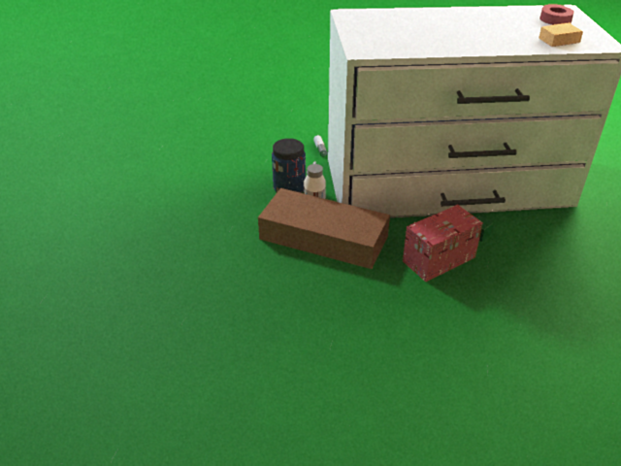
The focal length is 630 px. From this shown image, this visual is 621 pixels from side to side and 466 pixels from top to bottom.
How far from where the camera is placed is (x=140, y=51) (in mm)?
1877

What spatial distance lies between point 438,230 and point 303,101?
689 mm

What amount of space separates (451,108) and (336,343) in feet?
1.50

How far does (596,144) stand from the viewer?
119.5 cm

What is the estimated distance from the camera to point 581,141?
46.21 inches

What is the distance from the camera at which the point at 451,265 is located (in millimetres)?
1137

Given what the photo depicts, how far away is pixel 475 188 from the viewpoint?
4.009ft

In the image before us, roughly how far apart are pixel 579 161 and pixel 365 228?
1.502 feet

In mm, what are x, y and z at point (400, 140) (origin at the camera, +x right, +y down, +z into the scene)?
(163, -168, 1135)

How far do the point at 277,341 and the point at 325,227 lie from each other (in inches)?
9.59

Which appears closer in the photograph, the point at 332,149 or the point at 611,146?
the point at 332,149

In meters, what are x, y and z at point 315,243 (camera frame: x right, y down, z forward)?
(0.010, 0.019, 1.161)

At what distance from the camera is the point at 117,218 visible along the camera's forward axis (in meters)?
1.26

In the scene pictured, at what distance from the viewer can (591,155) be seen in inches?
47.71

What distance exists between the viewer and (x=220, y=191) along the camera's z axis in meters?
1.33

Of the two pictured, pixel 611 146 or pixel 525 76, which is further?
pixel 611 146
